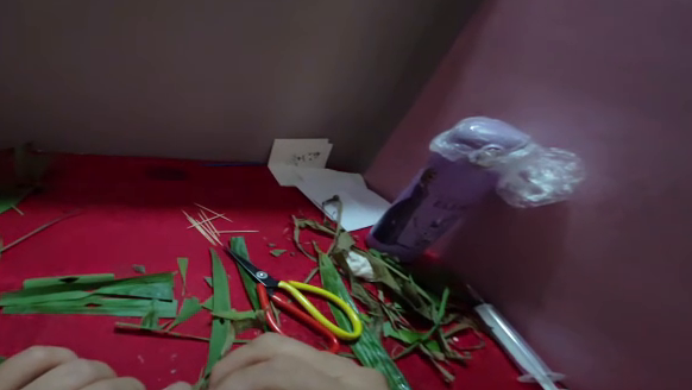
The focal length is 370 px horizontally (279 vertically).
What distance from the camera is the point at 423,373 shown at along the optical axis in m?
0.373

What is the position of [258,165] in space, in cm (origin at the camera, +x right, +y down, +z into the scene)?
(-14.0, -6.4, 61.3)

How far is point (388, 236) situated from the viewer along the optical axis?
1.594 ft

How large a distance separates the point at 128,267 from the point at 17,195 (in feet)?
0.625

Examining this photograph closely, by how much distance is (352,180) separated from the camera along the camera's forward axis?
2.122 ft

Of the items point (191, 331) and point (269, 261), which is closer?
point (191, 331)

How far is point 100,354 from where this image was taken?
0.249 m

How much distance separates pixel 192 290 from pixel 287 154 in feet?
1.208

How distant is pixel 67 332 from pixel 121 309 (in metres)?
0.048

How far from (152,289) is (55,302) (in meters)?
0.085

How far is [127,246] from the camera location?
13.77 inches

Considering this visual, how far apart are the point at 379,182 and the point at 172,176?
33.2 cm

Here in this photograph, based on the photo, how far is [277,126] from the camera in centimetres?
61.5

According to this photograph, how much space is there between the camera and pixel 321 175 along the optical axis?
0.635 metres

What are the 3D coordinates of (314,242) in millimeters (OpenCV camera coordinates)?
(-38, 77, 472)

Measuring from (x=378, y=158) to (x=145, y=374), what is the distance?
0.510 meters

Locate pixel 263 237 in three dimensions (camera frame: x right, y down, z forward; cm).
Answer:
(-9.5, 6.9, 44.6)

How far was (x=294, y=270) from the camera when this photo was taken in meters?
0.420

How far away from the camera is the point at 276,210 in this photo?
500 millimetres
